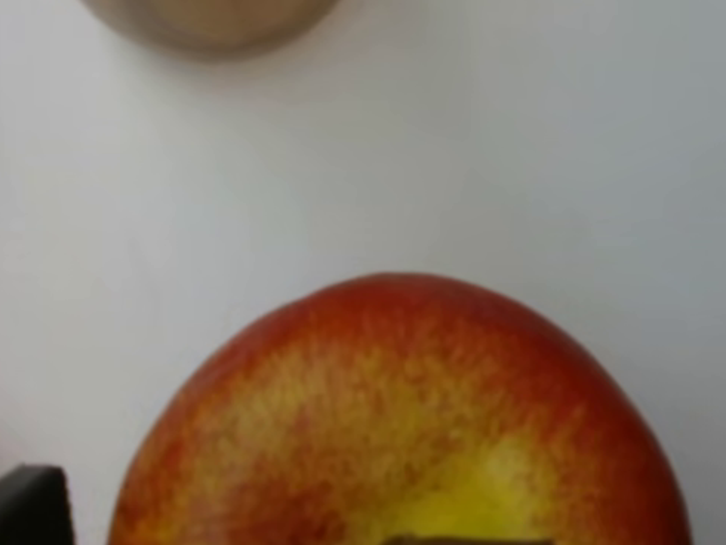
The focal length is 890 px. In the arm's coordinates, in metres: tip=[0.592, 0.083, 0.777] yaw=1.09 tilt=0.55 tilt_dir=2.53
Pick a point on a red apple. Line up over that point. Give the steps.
Red apple: at (397, 470)
Spot straight below the gripper: (436, 510)
Error right in the image ≈ -0.006 m
Error up in the image ≈ 0.007 m
Image right, in the arm's axes = (cos(yaw), sin(yaw)) = (cos(1.09), sin(1.09)) = (0.462, 0.887)
Image up, in the arm's axes = (-sin(yaw), cos(yaw)) = (-0.887, 0.462)
Move = error right × image right + error up × image up = -0.006 × (0.462, 0.887) + 0.007 × (-0.887, 0.462) = (-0.009, -0.002) m
Goal = tip + move = (0.592, 0.083) + (-0.009, -0.002) = (0.583, 0.081) m
Length of the move = √((-0.009)² + (-0.002)²) = 0.009 m
Lined up before the move (within 0.02 m)? 0.009 < 0.02, so yes
